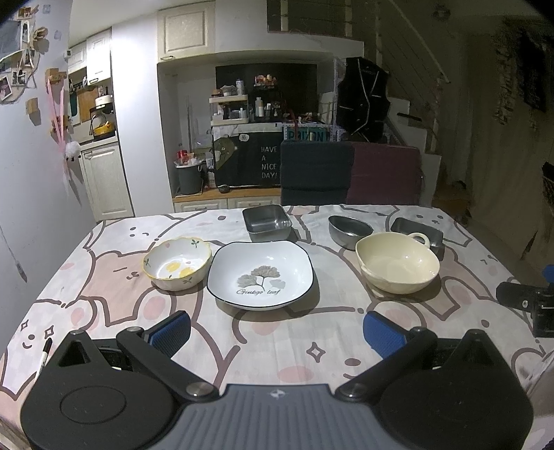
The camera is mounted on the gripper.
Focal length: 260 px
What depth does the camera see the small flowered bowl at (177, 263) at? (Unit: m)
It's roughly 0.53 meters from the lens.
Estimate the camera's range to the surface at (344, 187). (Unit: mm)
It's 1387 millimeters away.
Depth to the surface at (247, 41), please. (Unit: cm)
Roughly 165 centimeters from the viewpoint.
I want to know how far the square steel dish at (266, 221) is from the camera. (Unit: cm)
Roughly 69 centimeters from the viewpoint.
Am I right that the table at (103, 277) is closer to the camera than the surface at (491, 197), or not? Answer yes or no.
Yes.
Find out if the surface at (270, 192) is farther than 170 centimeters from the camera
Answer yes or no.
Yes.
